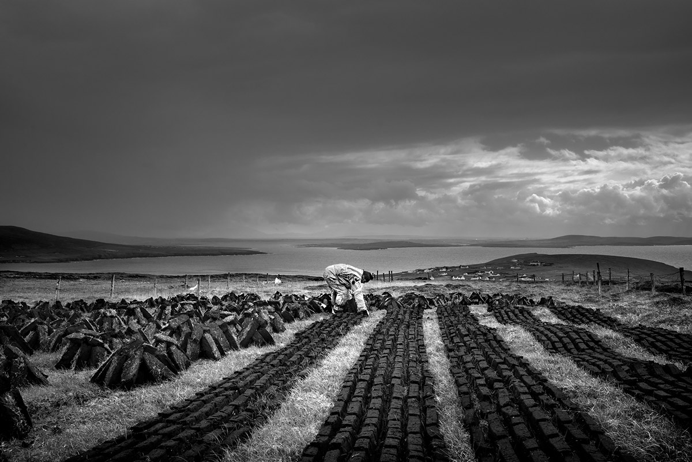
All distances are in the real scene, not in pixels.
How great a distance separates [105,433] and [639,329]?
15.5 m

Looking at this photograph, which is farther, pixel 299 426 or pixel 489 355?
pixel 489 355

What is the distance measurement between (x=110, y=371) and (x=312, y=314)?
1164 cm

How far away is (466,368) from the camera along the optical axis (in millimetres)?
8984

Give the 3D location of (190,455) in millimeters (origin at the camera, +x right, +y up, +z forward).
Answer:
(-1898, -2747, 5195)

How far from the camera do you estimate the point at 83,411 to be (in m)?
7.27

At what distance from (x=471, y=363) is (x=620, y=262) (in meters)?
71.0

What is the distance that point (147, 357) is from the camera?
29.6 feet

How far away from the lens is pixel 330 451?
5012 mm

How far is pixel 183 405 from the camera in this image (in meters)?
6.91

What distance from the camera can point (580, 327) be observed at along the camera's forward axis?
16.1 m

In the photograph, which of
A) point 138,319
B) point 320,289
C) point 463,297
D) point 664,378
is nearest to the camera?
point 664,378

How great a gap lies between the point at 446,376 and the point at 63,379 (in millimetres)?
8288

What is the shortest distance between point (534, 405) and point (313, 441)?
3.32 m

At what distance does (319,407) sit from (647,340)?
10.2 metres

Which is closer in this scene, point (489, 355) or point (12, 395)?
point (12, 395)

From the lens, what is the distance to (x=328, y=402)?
7426 mm

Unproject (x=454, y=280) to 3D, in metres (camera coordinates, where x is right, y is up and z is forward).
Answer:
(12.75, -5.78, 50.16)

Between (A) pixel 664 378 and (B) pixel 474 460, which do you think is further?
(A) pixel 664 378

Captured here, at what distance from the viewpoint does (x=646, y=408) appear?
662 centimetres

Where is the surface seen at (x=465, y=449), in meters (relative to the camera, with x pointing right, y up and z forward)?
(1.53, -2.79, 5.43)

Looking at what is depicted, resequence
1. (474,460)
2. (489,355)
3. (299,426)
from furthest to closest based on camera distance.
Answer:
(489,355), (299,426), (474,460)

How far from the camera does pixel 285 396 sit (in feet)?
25.5
